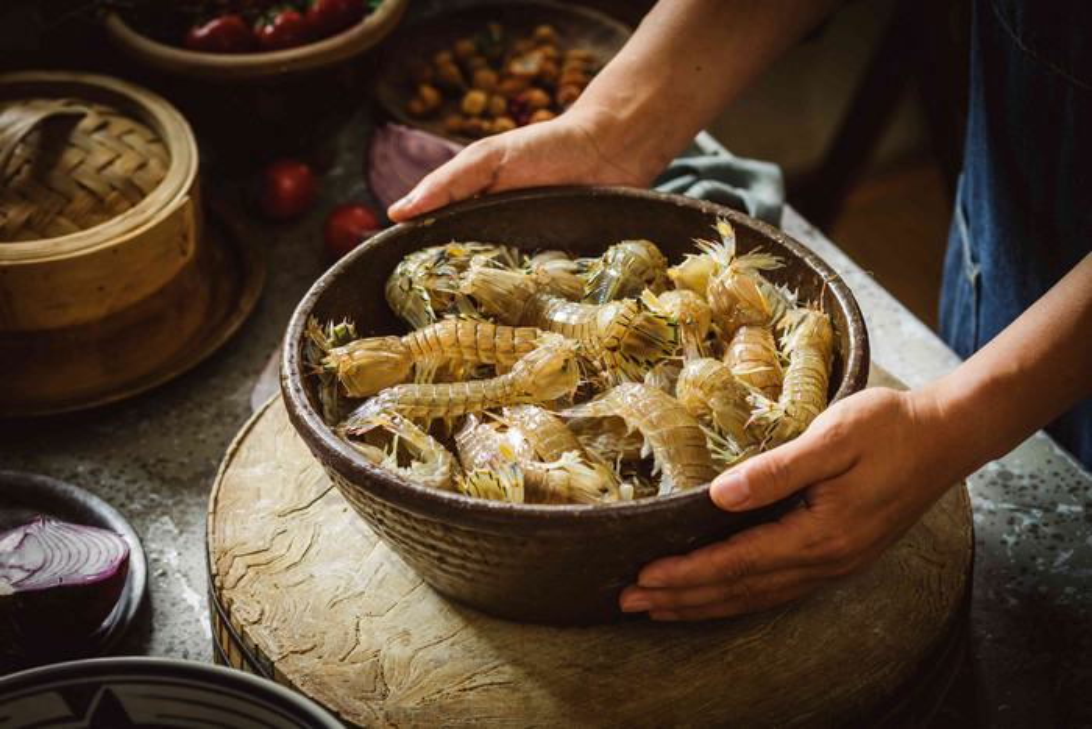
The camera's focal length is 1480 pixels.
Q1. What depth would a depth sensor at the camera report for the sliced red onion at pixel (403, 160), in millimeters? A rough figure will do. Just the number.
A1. 1013

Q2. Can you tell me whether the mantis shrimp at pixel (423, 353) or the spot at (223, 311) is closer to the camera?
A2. mantis shrimp at pixel (423, 353)

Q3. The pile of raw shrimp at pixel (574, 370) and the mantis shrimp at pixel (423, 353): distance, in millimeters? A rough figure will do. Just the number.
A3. 74

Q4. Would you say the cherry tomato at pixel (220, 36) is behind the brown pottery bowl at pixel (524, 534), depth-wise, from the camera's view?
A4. Yes.

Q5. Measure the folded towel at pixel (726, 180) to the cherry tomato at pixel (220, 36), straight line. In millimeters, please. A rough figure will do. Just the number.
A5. 354

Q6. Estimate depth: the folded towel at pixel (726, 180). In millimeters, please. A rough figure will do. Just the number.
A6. 964

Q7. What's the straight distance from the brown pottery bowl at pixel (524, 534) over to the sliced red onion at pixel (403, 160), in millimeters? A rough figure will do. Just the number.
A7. 462

